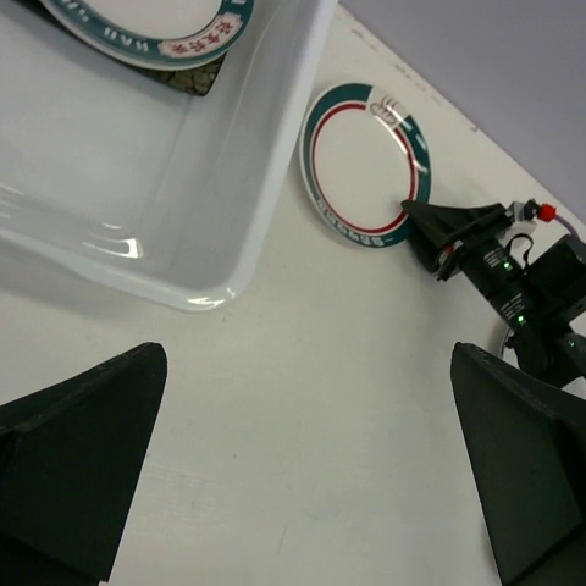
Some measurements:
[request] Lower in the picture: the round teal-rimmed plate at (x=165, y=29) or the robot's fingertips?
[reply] In the picture, the robot's fingertips appear lower than the round teal-rimmed plate at (x=165, y=29).
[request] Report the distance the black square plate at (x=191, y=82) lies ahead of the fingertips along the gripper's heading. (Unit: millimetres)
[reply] Approx. 338 mm.
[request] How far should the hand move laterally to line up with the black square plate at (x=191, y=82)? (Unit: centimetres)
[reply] For the black square plate at (x=191, y=82): 11.5 cm to the left.
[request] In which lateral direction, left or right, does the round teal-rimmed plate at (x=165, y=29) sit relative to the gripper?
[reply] Should be left.
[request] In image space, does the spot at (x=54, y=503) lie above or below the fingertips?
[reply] The spot at (x=54, y=503) appears below the fingertips in the picture.
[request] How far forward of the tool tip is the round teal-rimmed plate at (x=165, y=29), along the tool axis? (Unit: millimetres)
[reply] Looks like 345 mm.
